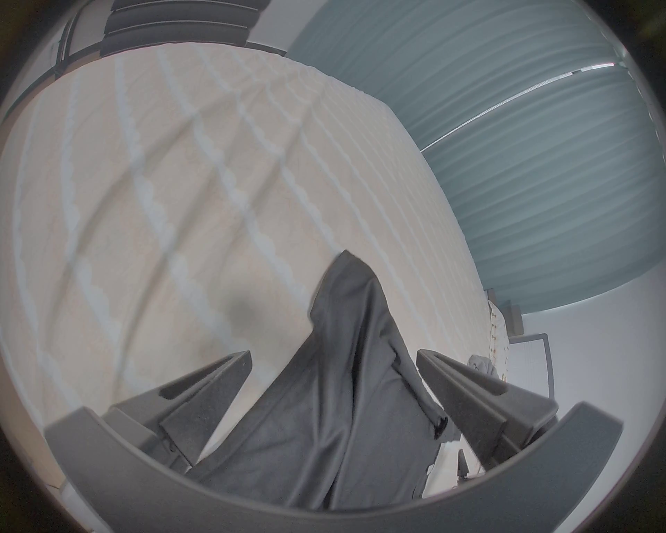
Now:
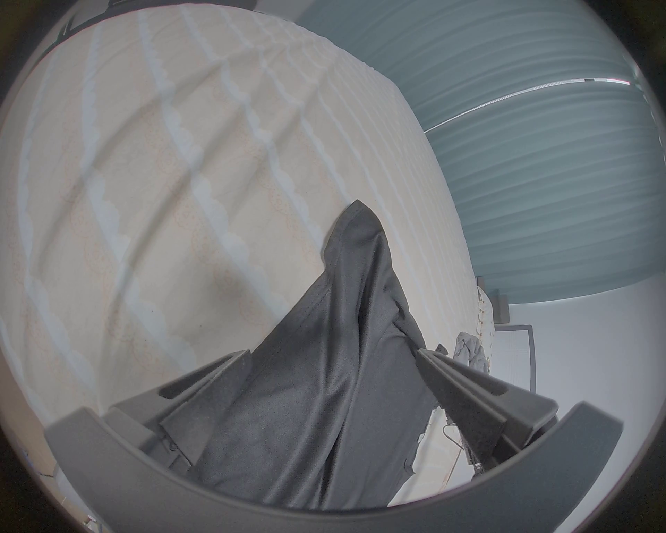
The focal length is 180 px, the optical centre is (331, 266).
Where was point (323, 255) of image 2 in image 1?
[310, 316]
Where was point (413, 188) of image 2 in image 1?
[410, 216]
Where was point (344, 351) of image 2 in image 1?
[335, 407]
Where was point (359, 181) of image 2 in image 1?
[348, 225]
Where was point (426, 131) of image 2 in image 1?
[423, 149]
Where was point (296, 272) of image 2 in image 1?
[281, 338]
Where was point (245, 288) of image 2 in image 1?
hidden
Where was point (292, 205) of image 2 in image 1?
[274, 270]
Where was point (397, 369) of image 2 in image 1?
[398, 412]
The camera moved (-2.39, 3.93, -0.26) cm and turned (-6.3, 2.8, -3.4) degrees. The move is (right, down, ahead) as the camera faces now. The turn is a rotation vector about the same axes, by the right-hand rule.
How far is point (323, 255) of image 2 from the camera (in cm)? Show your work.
Match in image 1: (310, 316)
Lens distortion: small
With the camera's turn undone = (310, 316) rotated by (6.3, -2.8, 3.4) degrees = (299, 294)
Disparity in y = 294 - 255 = 39 px
Pixels from centre = 294 - 266 = 28 px
Depth = (focal length × move down - pixels from centre × move ahead) / disparity = (180 × 3.93 - 28 × (-0.26)) / 39 = (707.4 - (-7.28)) / 39 = 714.68 / 39 = 18.3 cm
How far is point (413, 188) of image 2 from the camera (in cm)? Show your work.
Match in image 1: (410, 216)
Lens distortion: too large to triangulate
Depth ≈ 40.0 cm
